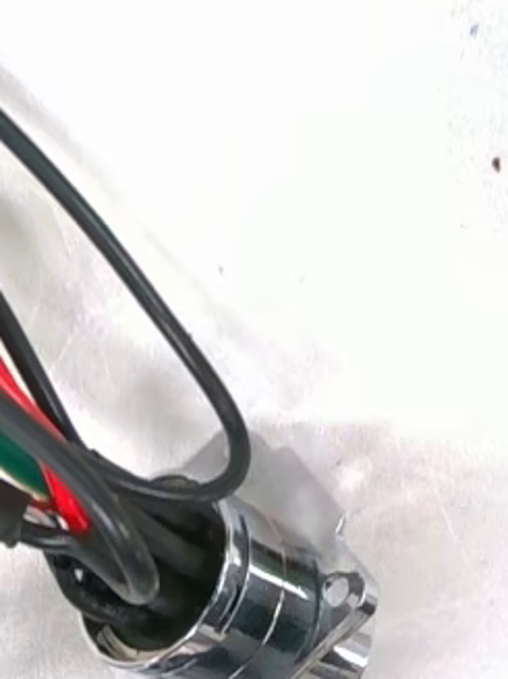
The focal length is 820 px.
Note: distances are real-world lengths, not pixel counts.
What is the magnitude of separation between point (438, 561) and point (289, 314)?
0.05m

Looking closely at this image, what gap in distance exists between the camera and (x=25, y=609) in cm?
11.1

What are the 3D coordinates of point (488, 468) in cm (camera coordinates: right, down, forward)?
(3.4, 1.9, 11.6)

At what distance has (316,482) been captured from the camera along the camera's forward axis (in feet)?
0.37

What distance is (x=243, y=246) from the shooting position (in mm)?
98

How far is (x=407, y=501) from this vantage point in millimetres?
116

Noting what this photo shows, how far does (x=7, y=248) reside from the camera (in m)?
0.09

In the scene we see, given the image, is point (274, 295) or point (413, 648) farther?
point (413, 648)

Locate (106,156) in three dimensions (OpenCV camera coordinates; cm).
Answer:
(-1.6, -2.0, 9.2)

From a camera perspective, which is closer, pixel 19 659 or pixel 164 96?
pixel 164 96

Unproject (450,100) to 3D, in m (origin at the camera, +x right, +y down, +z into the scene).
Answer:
(0.023, -0.028, 0.096)

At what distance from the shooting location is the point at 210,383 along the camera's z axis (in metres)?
0.10

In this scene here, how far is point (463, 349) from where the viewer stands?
10.8 cm

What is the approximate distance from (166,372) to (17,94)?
0.04 metres

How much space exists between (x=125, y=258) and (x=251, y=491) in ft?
0.12

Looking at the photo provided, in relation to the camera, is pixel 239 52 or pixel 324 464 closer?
pixel 239 52

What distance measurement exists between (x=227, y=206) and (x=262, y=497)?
0.131 feet

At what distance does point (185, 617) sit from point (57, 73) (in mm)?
59

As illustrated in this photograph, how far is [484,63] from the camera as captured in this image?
0.10m

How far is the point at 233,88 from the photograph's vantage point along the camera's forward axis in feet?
0.30
